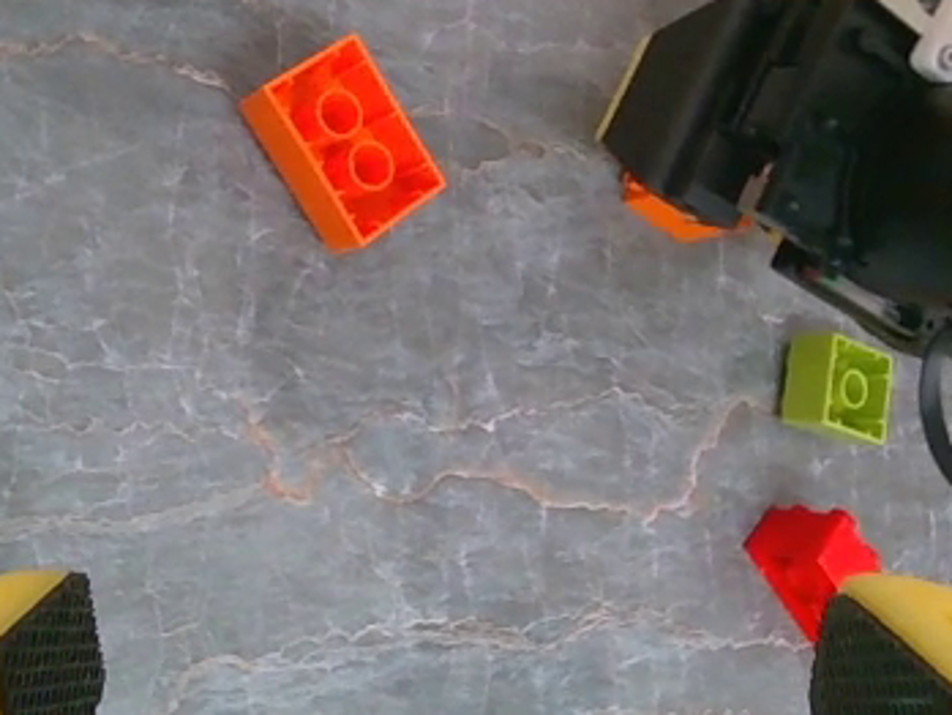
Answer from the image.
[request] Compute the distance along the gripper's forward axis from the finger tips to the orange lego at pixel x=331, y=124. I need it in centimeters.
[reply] I'd say 20.1 cm.
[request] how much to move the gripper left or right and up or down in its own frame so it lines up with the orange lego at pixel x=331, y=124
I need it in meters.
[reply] Move the gripper 0.034 m left and 0.028 m down.
